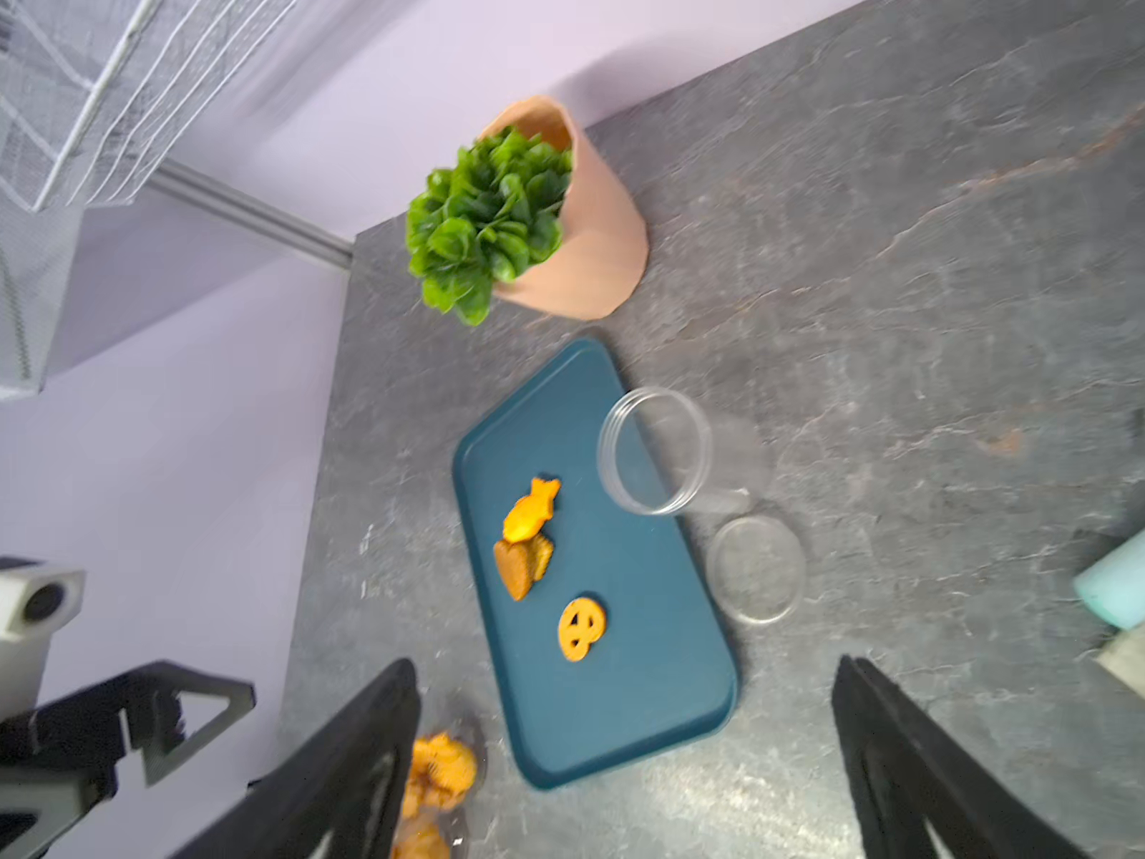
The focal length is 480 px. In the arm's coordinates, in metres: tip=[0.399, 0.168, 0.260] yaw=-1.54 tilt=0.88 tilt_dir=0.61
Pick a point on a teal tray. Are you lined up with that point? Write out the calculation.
Teal tray: pixel (590, 714)
Where the gripper would land if it went straight down: (850, 593)
Error right in the picture ~ -0.197 m
Error up in the picture ~ -0.096 m
Picture right, in the arm's axes = (cos(yaw), sin(yaw)) = (cos(-1.54), sin(-1.54)) = (0.031, -1.000)
Picture up, in the arm's axes = (-sin(yaw), cos(yaw)) = (1.000, 0.031)
Move = error right * picture right + error up * picture up = -0.197 * (0.031, -1.000) + (-0.096) * (1.000, 0.031) = (-0.102, 0.194) m
New position = tip + move = (0.399, 0.168) + (-0.102, 0.194) = (0.297, 0.362) m
Length of the move = sqrt((-0.102)**2 + 0.194**2) = 0.219 m
Lined up (within 0.02 m)? 0.219 >= 0.02, so no
